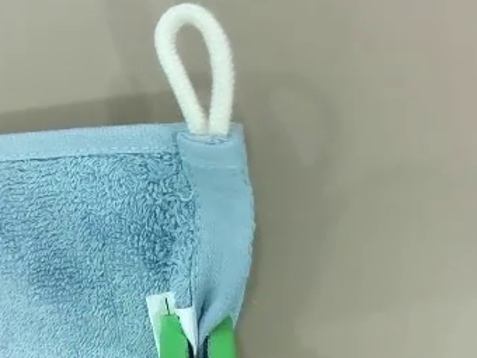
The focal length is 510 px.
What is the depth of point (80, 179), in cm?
13.6
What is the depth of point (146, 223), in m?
0.137
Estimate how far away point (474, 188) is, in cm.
14.6
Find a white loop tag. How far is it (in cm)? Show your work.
Pixel: (215, 122)
Opposite edges: (170, 83), (231, 57)
Size in the image = sqrt((231 - 170)^2 + (83 - 57)^2) = 66 px
Real size ≈ 1.7 cm
Distance from the camera = focal length * real size / size in the image = 510 * 1.7 / 66 = 13.1 cm
